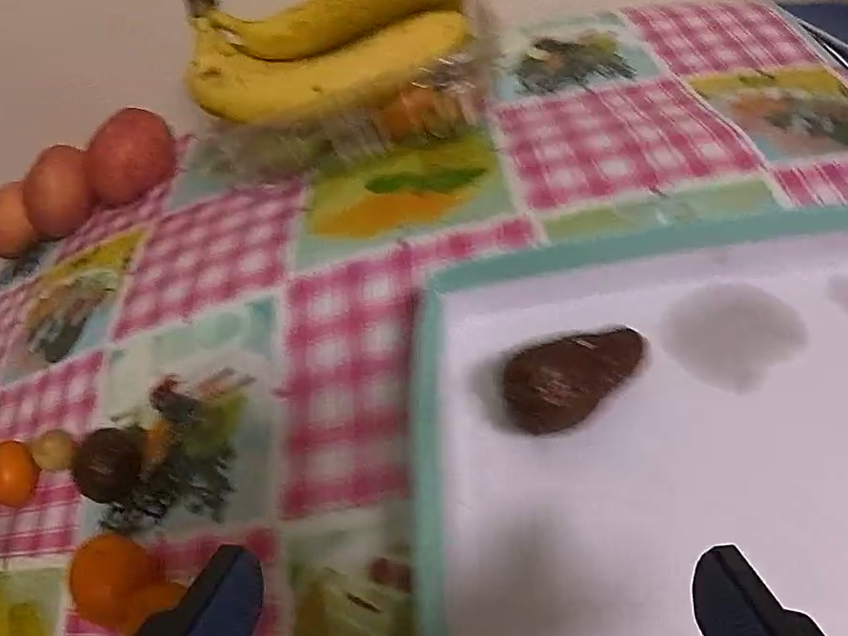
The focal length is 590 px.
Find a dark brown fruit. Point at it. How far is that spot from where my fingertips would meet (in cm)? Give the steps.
Where the fingertips would meet: at (477, 553), depth ~ 12.9 cm
Dark brown fruit: at (558, 379), depth ~ 18.6 cm
Forward = object depth - fingertip depth = 18.6 - 12.9 = 5.7 cm
Right of the fingertips ~ 2.6 cm
Down from the fingertips ~ -4.0 cm
Total distance = sqrt(forward**2 + right**2 + down**2) = sqrt(5.7**2 + 2.6**2 + (-4.0)**2) = 7.4 cm
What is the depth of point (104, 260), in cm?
35.1
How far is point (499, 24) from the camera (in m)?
0.403
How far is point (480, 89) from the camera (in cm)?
30.6
